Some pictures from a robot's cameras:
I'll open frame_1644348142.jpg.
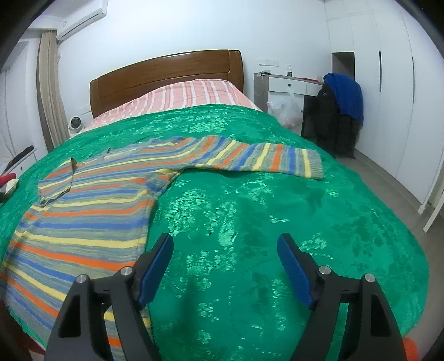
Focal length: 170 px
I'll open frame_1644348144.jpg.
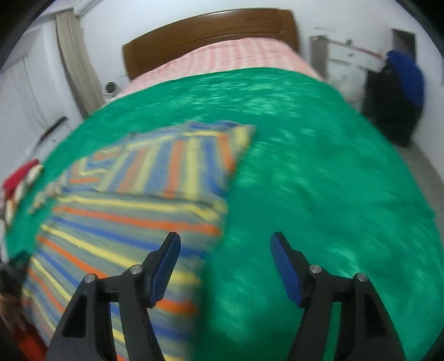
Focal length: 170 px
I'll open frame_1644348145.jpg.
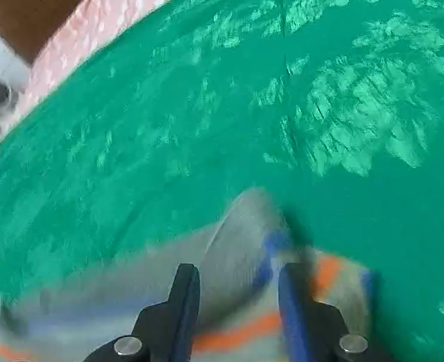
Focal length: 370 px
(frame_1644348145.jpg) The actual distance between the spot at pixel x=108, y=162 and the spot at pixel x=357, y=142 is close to 30.0 cm.
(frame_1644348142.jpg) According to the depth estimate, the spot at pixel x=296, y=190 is 22.5 cm from the camera.
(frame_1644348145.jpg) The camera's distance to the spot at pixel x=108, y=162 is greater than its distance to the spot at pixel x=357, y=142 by 21.1 cm.
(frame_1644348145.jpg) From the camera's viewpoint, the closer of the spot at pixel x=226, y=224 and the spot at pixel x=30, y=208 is the spot at pixel x=226, y=224.
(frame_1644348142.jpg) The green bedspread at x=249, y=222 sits 18.4 cm from the camera.
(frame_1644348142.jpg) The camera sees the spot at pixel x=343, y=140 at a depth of 148.3 cm.
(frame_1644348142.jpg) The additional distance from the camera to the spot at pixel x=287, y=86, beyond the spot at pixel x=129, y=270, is 125.7 cm.
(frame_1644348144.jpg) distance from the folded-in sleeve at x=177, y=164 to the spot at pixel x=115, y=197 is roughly 10.8 cm
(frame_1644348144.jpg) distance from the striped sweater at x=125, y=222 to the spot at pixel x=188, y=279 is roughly 11.3 cm
